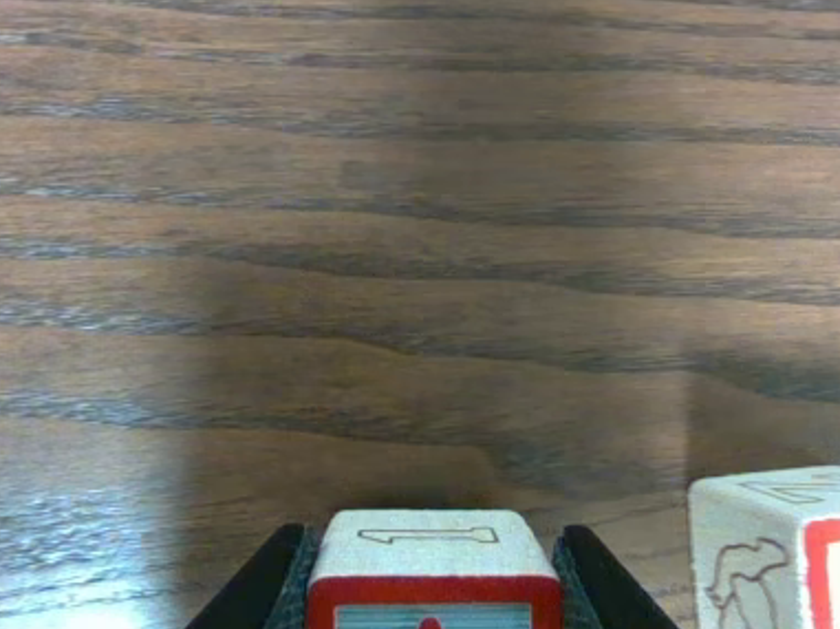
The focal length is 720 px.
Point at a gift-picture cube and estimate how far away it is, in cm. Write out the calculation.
Pixel: (435, 585)
Edge pixels: (307, 608), (561, 608)
Apparent size = 561 − 307 = 254 px
Physical size ≈ 2.7 cm
Depth = focal length × physical size / apparent size = 720 × 2.7 / 254 = 7.7 cm
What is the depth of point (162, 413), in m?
0.111
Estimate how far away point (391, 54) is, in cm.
12.1
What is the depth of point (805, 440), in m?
0.128
